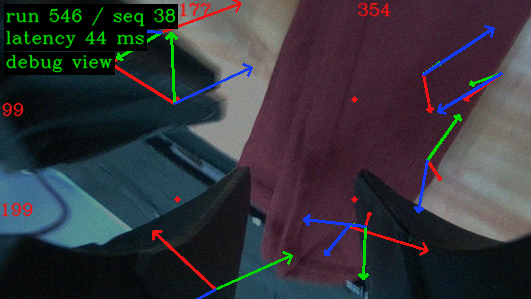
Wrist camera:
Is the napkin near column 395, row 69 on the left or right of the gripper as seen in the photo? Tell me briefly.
The napkin near column 395, row 69? right.
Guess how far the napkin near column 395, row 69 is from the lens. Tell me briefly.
Maybe 160mm.
